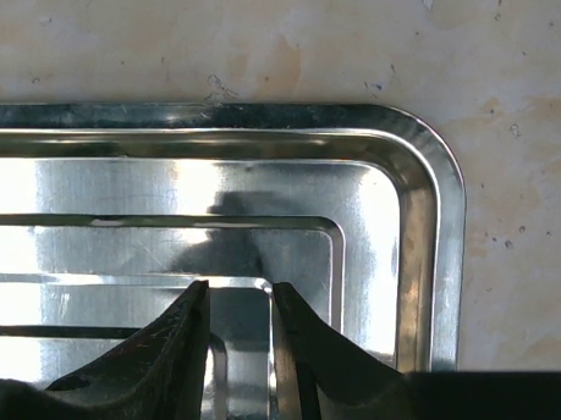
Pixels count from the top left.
Tell me the distance from the viewpoint to the spot at (106, 32). I need it in centimeters. Reply in plain English.
Relative to the camera, the spot at (106, 32) sits at a depth of 17.4 centimetres.
Estimate how far from the lens the spot at (224, 359) is. I need it in centimeters. Reply in plain English.
The distance from the camera to the spot at (224, 359) is 18.3 centimetres.
Estimate how far from the lens the spot at (363, 226) is. I need it in centimeters. Reply in plain English.
The estimated depth of the spot at (363, 226) from the camera is 18.1 centimetres.
What depth does the camera see the spot at (402, 12) at? I need it in centimeters. Reply in plain English.
The distance between the lens and the spot at (402, 12) is 17.7 centimetres.
Distance from camera to the spot at (434, 314): does it exceed 7 centimetres?
yep
What distance separates the spot at (55, 225) from the camera? I need it in centimeters. Reply in plain English.
The distance from the camera to the spot at (55, 225) is 17.7 centimetres.
Quick one: depth of the spot at (427, 88)? I need it in centimeters. Reply in plain English.
The spot at (427, 88) has a depth from the camera of 17.9 centimetres.
Based on this photo, what's the distance between the spot at (363, 226) and the spot at (427, 88)? I need it in centimeters. Reply in plain English.
The segment joining the spot at (363, 226) and the spot at (427, 88) has a length of 5.5 centimetres.
